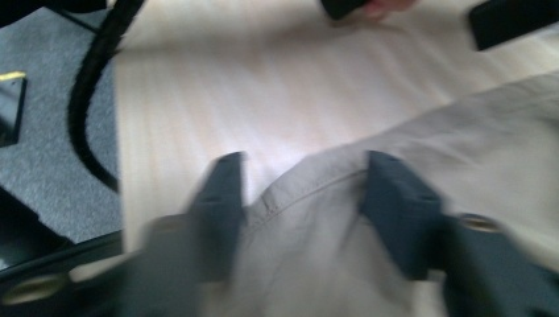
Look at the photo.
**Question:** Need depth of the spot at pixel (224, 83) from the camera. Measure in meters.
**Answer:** Somewhere near 0.145 m.

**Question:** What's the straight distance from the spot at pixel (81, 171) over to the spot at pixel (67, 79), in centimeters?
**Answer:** Around 42.2 cm, point to point.

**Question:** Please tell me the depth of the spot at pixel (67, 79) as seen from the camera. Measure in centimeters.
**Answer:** Around 106.3 cm.

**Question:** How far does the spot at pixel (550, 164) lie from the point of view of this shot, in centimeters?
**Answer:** That's 11.9 cm.

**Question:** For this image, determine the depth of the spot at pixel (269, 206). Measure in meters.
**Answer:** 0.093 m.

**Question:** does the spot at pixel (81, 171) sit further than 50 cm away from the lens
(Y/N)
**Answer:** Y.

